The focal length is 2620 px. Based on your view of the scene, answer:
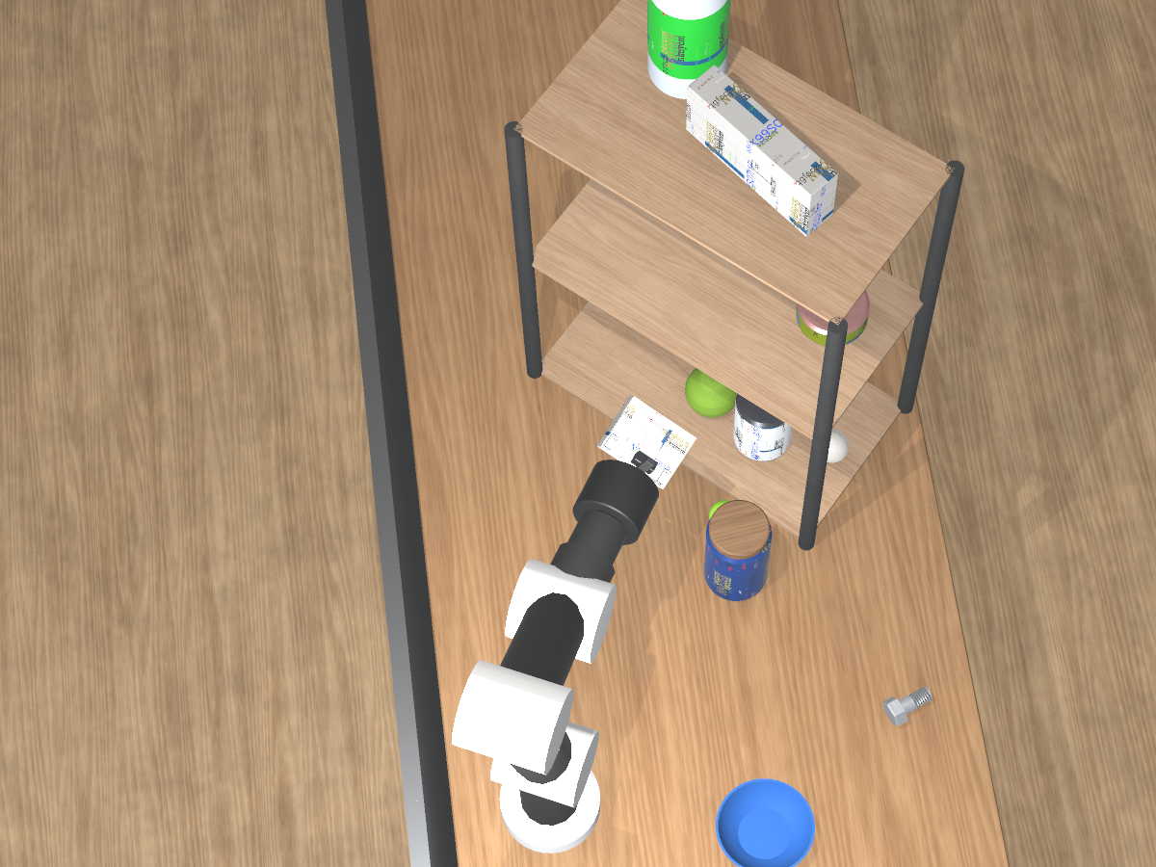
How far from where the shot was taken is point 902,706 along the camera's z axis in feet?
10.407

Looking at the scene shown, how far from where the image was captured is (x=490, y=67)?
11.826 ft

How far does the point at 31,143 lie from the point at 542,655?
2016 mm

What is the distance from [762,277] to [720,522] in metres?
0.463

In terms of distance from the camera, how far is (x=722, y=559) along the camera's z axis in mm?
3152

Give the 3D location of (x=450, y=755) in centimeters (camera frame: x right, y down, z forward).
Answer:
(-15.6, 39.3, 319.2)

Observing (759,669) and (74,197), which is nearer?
(759,669)

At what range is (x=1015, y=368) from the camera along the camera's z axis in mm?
4177

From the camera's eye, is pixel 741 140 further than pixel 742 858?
No

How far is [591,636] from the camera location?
2862 mm

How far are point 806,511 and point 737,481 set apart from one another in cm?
16.7

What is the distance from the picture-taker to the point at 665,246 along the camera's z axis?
123.44 inches

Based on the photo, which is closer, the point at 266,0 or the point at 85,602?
the point at 85,602

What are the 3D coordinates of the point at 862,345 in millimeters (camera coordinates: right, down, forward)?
(335, -104, 3074)

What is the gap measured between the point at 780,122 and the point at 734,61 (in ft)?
0.544

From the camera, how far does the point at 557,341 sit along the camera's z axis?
3.419 meters

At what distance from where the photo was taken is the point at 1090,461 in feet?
13.469
